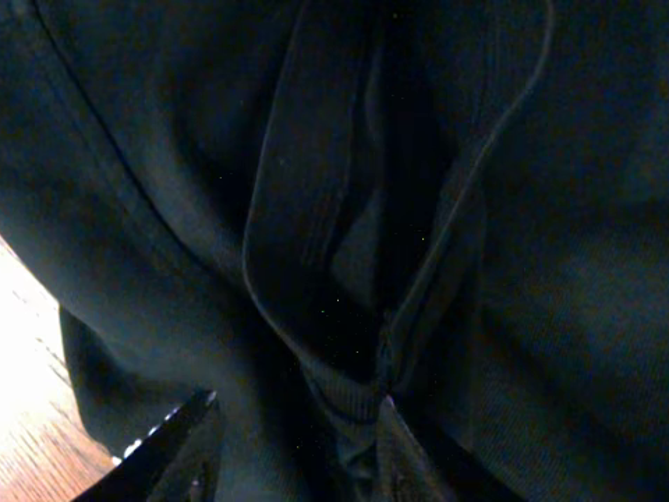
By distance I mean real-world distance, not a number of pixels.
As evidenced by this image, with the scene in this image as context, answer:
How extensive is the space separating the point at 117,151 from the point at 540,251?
0.438 ft

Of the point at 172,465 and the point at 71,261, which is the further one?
the point at 71,261

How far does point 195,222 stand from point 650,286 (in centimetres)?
13.0

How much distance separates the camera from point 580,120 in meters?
0.138

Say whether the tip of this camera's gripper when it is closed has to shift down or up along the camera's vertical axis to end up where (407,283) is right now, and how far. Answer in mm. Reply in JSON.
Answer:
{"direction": "up", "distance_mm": 25}

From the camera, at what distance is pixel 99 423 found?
14.7 cm

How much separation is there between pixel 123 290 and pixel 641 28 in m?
0.171

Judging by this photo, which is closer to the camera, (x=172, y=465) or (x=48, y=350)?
(x=172, y=465)

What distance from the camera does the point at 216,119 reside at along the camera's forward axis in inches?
5.47

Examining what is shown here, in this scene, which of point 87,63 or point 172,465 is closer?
point 172,465

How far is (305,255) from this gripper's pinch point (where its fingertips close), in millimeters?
51

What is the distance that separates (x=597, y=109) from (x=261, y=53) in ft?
0.335

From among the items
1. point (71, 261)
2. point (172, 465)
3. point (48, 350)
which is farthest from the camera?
point (48, 350)

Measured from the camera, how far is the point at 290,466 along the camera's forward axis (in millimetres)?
132

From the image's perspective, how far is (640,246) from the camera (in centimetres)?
13.3

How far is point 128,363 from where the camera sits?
0.144 metres

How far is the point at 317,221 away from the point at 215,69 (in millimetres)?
58

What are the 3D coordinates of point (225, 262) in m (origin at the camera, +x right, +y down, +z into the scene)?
(-0.033, 0.004, 0.135)

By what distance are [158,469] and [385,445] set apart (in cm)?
5.1

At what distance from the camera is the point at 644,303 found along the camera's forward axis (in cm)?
13.0

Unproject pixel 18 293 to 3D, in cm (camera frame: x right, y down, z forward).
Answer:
(-12.1, 1.6, 16.3)

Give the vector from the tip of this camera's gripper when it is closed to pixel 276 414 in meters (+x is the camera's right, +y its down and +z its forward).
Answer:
(-0.009, 0.014, 0.038)

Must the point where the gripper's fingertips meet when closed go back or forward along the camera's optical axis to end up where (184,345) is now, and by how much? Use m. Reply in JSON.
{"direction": "forward", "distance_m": 0.037}

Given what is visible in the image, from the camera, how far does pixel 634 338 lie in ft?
0.428

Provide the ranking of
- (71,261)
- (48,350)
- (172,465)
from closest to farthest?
1. (172,465)
2. (71,261)
3. (48,350)

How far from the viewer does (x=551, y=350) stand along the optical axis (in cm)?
13.4

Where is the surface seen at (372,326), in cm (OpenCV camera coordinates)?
(1.1, 2.2, 13.3)
